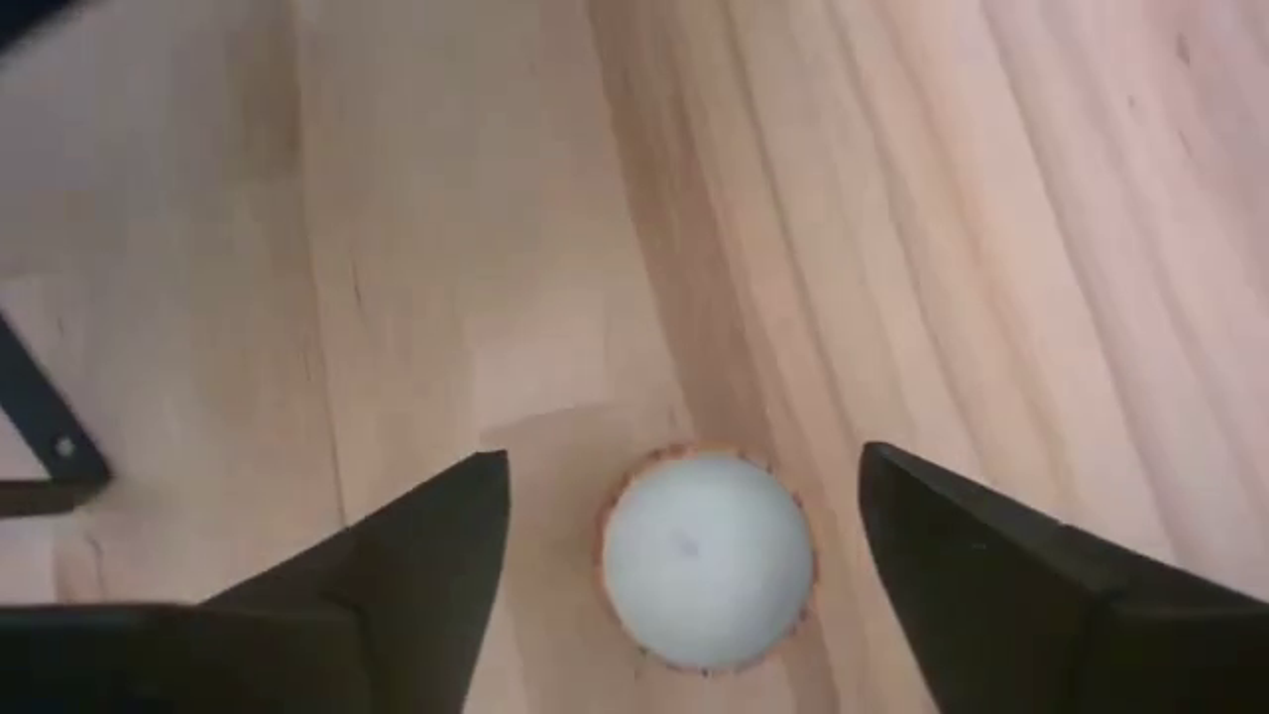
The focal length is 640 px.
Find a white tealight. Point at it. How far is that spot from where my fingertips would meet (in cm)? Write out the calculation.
Where the fingertips would meet: at (691, 472), depth ~ 10.9 cm
White tealight: at (706, 560), depth ~ 16.9 cm
Forward = object depth - fingertip depth = 16.9 - 10.9 = 6.0 cm
Right of the fingertips ~ 1.0 cm
Down from the fingertips ~ 3.4 cm
Straight-line distance = sqrt(forward**2 + right**2 + down**2) = sqrt(6.0**2 + 1.0**2 + 3.4**2) = 7.0 cm
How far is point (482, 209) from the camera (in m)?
0.22
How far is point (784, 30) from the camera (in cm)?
23.5
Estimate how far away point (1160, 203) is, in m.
0.22
